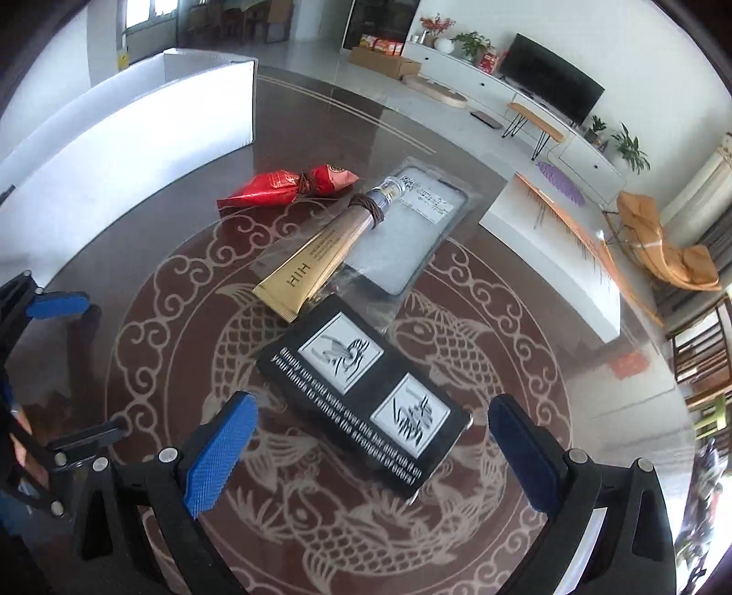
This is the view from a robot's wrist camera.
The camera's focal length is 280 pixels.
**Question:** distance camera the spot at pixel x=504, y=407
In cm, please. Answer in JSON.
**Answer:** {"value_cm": 9.6}

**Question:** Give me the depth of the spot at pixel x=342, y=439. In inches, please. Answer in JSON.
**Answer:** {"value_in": 4.6}

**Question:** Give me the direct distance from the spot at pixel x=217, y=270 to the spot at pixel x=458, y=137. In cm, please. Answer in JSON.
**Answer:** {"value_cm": 192.7}

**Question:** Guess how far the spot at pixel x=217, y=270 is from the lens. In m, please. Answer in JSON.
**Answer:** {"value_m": 0.173}

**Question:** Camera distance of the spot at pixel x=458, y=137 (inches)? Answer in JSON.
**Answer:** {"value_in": 61.1}

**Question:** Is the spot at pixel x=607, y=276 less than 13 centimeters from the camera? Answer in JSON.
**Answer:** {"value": false}

